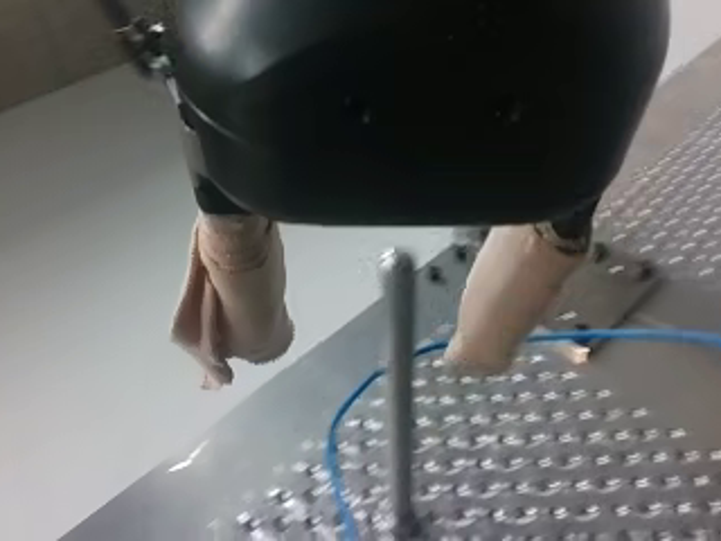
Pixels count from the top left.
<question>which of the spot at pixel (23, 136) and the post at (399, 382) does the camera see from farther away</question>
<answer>The spot at pixel (23, 136).</answer>
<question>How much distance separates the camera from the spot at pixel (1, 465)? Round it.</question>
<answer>About 124cm.</answer>
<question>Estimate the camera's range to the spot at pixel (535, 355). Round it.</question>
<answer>About 40cm.</answer>
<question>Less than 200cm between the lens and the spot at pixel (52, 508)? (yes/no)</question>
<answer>Yes.</answer>
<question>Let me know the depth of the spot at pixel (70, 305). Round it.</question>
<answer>About 159cm.</answer>
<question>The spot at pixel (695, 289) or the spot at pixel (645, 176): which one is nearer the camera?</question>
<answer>The spot at pixel (695, 289).</answer>
